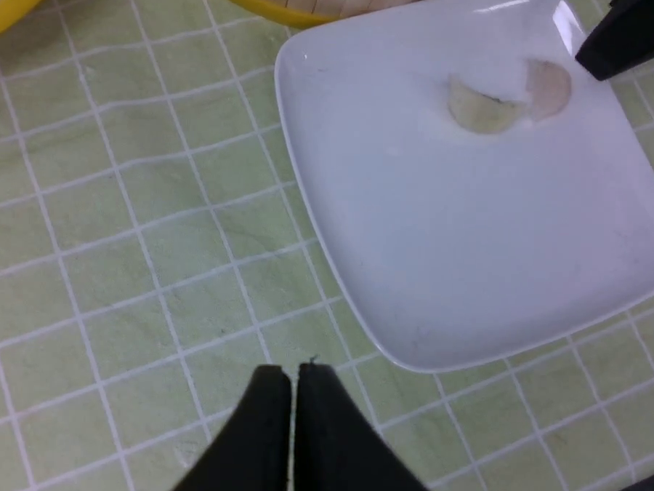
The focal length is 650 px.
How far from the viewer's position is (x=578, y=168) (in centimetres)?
47.5

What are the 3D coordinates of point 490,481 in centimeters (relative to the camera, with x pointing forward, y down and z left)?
(40.2, 14.1, -9.7)

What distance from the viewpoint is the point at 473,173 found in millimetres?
456

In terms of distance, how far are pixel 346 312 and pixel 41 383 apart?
183 mm

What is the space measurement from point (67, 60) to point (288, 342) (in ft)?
0.75

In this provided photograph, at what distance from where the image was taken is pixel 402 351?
40.1 centimetres

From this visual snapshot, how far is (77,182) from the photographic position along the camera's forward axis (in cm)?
39.4

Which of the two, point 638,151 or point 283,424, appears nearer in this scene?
point 283,424

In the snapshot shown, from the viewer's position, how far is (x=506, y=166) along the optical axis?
0.46 metres

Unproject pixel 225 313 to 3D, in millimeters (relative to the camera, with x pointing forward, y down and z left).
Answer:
(392, 41, 61)

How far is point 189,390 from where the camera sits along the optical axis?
0.38m

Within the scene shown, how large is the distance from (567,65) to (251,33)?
228mm

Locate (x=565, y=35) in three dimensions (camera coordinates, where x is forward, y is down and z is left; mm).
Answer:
(488, -151, -171)

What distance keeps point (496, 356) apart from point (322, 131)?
18.0 cm

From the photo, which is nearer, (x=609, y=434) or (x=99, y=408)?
(x=99, y=408)

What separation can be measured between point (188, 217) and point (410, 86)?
0.593 feet

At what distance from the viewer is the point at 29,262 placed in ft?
1.23

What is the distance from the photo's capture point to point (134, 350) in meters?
0.37

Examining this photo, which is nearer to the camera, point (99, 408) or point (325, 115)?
point (99, 408)

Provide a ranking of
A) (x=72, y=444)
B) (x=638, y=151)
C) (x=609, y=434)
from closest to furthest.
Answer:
(x=72, y=444), (x=609, y=434), (x=638, y=151)

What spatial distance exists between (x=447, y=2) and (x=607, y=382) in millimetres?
277

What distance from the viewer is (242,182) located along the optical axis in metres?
0.42

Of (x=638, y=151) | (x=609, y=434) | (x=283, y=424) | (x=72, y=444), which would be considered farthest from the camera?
(x=638, y=151)
